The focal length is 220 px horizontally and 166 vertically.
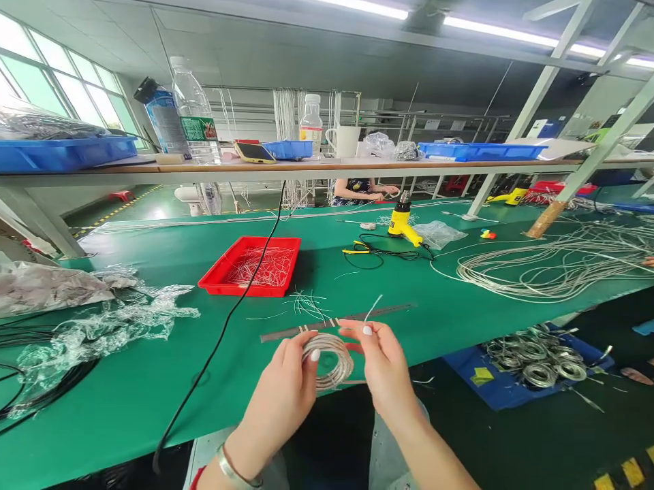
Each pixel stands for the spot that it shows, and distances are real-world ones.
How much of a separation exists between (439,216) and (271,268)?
1.165 m

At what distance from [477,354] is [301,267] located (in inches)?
39.29

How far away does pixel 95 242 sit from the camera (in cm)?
88.3

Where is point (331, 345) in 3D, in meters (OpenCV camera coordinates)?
(0.006, 0.165, 0.275)

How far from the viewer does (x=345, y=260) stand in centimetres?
84.2

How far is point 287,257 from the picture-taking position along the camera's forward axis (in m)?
0.834

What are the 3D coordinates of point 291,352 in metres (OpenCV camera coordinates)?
(-0.042, 0.165, 0.253)

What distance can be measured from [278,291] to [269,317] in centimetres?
10.3

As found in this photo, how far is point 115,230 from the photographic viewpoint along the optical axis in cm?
101.7

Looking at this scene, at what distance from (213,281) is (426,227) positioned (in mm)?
1037

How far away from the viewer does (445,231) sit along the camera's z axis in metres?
1.125

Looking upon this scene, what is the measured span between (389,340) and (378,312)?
338mm

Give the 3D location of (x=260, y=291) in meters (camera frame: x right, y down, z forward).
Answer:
(-0.191, 0.176, 0.620)

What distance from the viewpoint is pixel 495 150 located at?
743 mm

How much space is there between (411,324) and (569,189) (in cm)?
105.7

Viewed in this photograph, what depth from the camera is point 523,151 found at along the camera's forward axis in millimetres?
769

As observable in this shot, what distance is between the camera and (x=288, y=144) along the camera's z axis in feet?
1.787

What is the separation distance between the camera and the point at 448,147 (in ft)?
2.439
